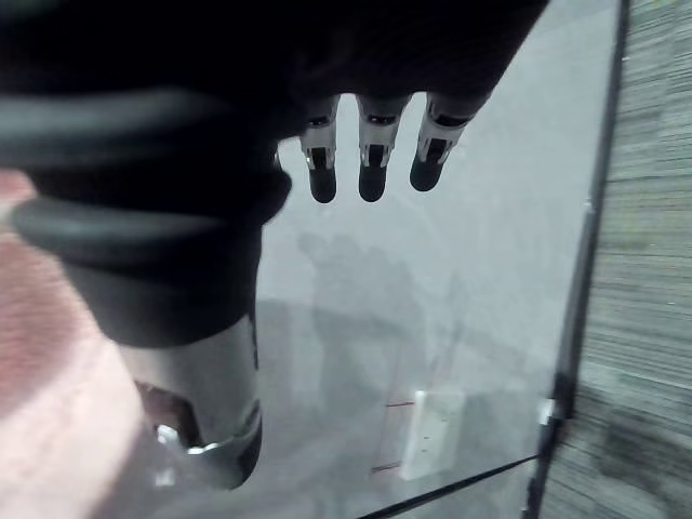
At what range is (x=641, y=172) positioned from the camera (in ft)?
1.962

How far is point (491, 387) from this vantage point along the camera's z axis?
14.75 inches

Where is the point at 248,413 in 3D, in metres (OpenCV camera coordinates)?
(-0.024, 0.038, 0.088)

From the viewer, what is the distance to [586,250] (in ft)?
1.687

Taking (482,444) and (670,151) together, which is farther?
(670,151)

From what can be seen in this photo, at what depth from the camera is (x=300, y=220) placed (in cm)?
22.9

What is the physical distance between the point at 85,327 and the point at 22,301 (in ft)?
0.092

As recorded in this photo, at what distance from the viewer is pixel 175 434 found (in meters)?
0.078

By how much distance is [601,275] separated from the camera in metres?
0.552

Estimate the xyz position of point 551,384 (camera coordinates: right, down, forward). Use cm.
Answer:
(30.3, 16.0, 46.1)

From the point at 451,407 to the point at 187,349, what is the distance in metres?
0.331

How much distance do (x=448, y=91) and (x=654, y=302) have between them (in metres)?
0.708

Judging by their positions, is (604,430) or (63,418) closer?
(63,418)

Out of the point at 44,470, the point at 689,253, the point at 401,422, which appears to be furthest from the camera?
the point at 689,253

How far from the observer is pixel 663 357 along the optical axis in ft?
1.717

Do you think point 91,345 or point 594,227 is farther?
point 594,227

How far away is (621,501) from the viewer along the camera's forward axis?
521mm

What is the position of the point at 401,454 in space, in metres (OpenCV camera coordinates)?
(0.058, 0.167, 0.297)

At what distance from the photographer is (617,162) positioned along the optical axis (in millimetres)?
616

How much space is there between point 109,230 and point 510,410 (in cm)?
46.7

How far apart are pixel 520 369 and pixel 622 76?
2.050 feet

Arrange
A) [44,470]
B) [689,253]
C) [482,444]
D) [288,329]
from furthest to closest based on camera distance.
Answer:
[689,253], [482,444], [288,329], [44,470]

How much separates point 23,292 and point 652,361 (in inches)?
30.79
